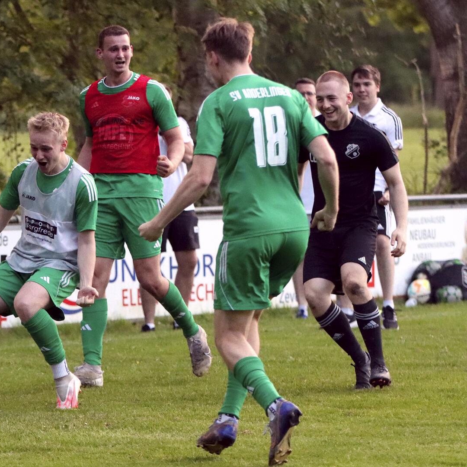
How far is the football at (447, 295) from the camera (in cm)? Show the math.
Endpoints: (435, 294), (462, 294)
True size ≈ 35.5 cm
Size in pixels = 462 − 435 = 27 px
Focal length ≈ 2120 px
Distance from the camera = focal length × true size / size in pixels = 2120 × 35.5 / 27 = 2787.4 cm
